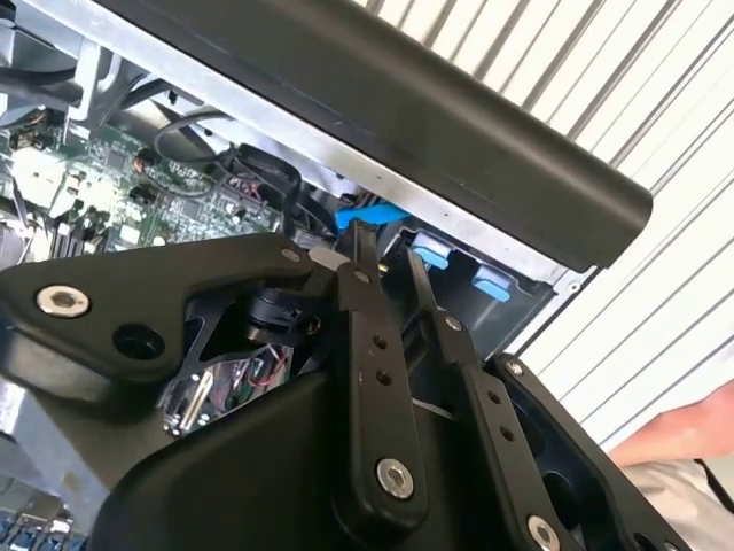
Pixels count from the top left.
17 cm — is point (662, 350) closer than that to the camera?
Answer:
no
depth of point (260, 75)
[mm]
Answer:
roughly 147 mm
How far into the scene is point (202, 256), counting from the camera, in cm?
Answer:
roughly 9.6 cm
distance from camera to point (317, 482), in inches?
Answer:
roughly 2.7 in
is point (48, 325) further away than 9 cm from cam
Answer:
no
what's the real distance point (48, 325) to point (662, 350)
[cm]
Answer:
roughly 46.2 cm
